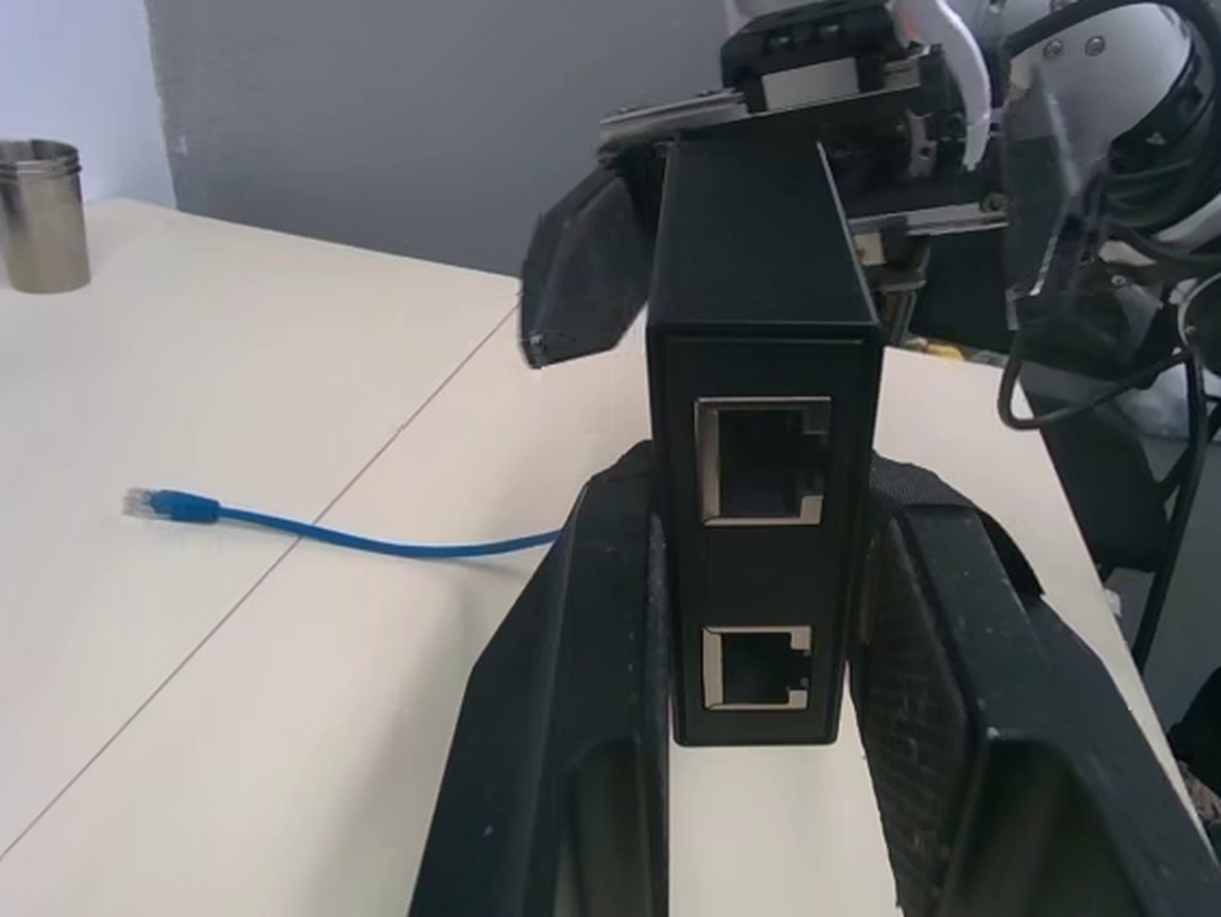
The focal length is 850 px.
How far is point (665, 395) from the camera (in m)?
0.076
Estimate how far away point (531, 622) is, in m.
0.069
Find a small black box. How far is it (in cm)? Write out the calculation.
Location: (762, 333)
Edges: (656, 441), (870, 441)
Span in pixels = 870 - 656 = 214 px
Physical span ≈ 1.9 cm
Distance = focal length · physical span / span in pixels = 850 · 1.9 / 214 = 7.5 cm
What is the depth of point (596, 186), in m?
0.179
